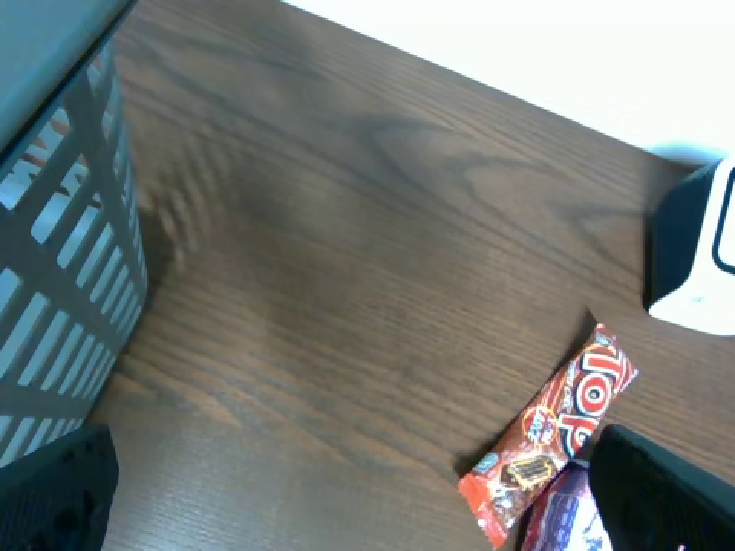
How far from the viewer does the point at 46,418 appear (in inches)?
8.85

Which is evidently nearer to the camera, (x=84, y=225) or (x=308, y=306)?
(x=84, y=225)

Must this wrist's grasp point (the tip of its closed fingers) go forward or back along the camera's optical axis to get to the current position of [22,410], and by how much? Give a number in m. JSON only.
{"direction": "forward", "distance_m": 0.097}

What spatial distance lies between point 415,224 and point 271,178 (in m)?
0.118

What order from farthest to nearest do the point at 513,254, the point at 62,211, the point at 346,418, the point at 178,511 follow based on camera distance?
the point at 513,254 → the point at 346,418 → the point at 178,511 → the point at 62,211

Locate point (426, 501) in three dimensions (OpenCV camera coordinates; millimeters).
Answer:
(40, 153, 337)

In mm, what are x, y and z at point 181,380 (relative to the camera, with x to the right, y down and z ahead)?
(-121, 68, 319)

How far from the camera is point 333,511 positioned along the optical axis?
12.57 inches

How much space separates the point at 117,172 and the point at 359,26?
322 mm

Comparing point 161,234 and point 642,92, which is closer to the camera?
point 161,234

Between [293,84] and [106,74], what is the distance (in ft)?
0.910

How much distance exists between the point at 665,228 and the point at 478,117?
188mm

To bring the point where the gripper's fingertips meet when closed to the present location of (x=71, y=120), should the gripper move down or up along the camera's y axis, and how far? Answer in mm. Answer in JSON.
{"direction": "up", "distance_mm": 79}

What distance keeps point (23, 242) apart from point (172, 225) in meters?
0.211

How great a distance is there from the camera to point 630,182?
1.533ft

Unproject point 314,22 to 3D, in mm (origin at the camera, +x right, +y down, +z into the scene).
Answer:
(-47, -223, 435)

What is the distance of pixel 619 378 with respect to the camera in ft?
1.208

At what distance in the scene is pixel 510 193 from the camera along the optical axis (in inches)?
16.93

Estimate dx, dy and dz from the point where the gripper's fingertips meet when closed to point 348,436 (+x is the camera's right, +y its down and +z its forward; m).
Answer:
(-0.009, 0.075, 0.241)

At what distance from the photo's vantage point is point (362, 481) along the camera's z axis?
0.330 metres

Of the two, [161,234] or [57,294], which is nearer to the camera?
[57,294]

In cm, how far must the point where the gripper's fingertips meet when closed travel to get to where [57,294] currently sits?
14.2

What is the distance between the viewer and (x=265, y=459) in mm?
318

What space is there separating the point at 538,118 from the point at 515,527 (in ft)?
1.132

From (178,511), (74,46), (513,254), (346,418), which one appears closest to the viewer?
(74,46)

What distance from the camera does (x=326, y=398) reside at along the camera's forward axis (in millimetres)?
340

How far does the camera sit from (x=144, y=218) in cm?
34.5
